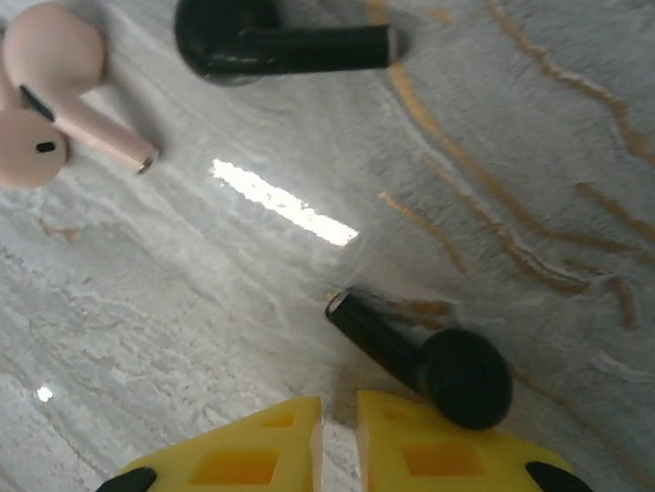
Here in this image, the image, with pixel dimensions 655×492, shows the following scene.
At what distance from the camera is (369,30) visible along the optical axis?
63 mm

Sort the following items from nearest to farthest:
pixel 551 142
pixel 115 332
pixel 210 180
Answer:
pixel 551 142 → pixel 210 180 → pixel 115 332

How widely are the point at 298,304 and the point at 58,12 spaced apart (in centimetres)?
6.7

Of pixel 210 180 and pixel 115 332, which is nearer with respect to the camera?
pixel 210 180

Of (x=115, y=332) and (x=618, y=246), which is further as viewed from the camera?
(x=115, y=332)

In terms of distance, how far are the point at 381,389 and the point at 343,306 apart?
0.067 feet

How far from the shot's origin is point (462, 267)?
75 mm

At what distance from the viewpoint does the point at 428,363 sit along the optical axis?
76mm

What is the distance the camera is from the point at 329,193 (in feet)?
0.263

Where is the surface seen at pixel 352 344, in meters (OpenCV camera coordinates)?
(0.005, 0.018, 0.090)

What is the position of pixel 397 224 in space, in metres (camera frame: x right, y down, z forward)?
(0.011, -0.004, 0.077)

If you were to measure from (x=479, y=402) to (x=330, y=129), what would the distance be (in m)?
0.048

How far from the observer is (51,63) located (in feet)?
0.268

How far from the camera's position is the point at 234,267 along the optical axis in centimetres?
9.4

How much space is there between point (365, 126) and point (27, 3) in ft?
0.239

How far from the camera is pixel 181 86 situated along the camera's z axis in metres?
0.084

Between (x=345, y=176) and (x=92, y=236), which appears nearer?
(x=345, y=176)

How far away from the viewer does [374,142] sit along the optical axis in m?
0.074

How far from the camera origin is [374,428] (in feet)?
0.247

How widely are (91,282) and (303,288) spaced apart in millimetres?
58

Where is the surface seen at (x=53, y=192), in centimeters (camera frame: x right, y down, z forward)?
(-6.2, -1.2, 10.8)

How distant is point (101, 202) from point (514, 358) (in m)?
0.088

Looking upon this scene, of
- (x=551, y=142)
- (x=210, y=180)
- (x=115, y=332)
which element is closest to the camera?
(x=551, y=142)
